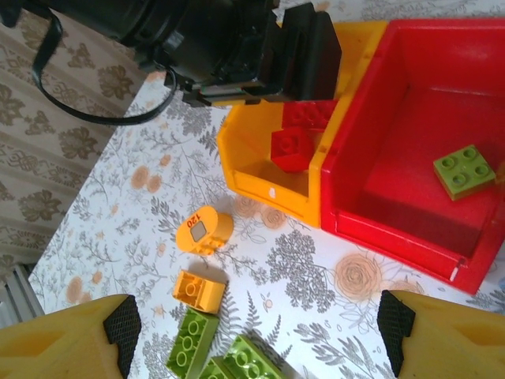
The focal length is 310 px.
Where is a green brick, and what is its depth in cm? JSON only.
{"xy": [464, 171], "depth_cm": 23.8}
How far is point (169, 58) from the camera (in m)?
0.175
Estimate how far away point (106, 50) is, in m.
0.575
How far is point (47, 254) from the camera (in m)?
0.554
